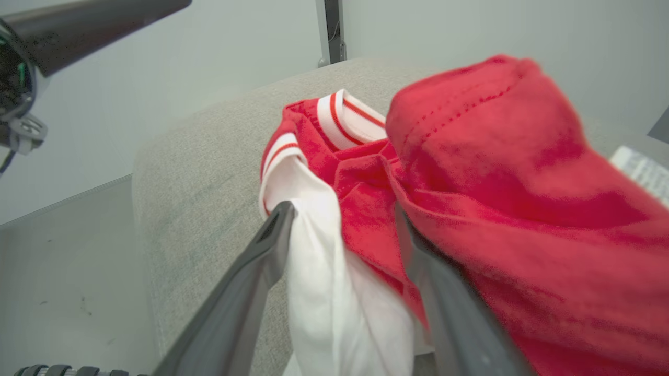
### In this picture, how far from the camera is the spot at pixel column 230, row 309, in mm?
64 mm

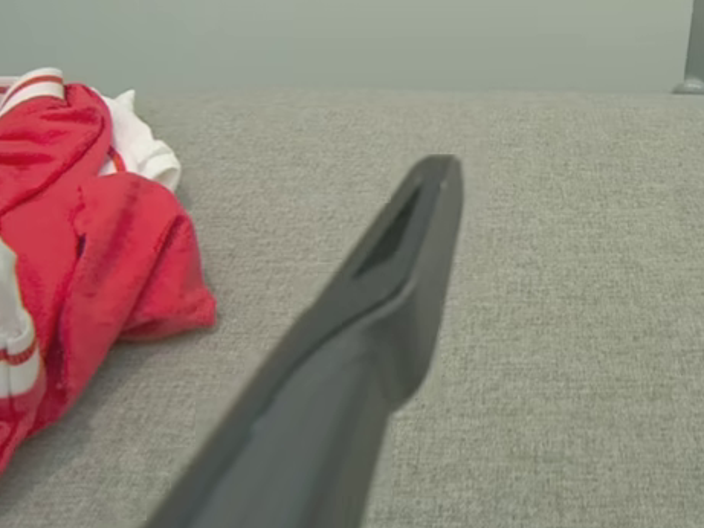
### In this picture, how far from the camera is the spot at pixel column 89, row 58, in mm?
802 mm

